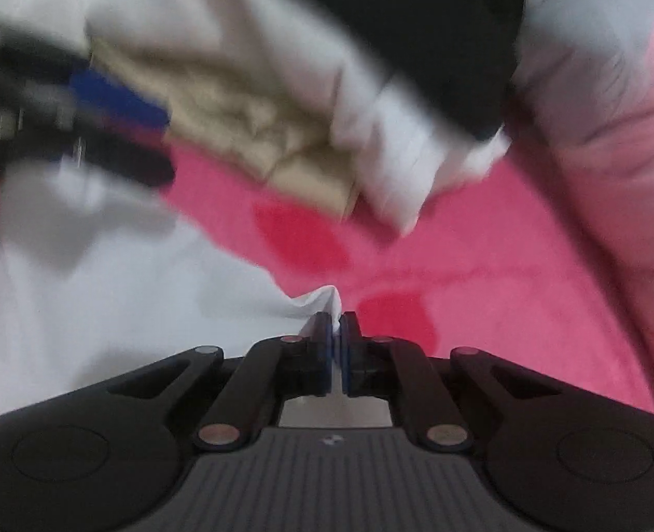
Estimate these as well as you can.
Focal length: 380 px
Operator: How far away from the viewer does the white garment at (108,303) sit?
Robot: 16.3 centimeters
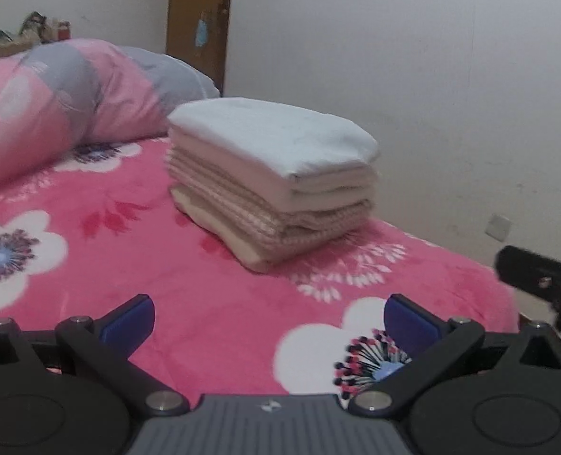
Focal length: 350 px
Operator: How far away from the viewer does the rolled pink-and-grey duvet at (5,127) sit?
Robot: 53.4 centimeters
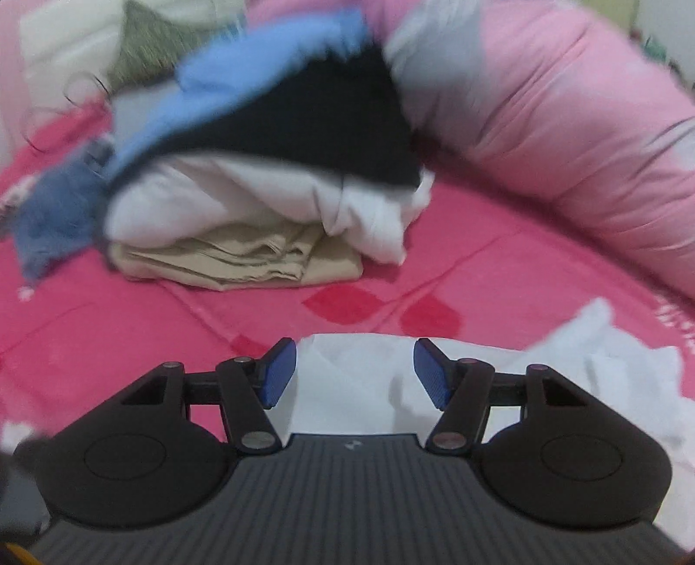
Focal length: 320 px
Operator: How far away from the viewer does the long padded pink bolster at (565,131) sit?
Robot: 22.2 centimeters
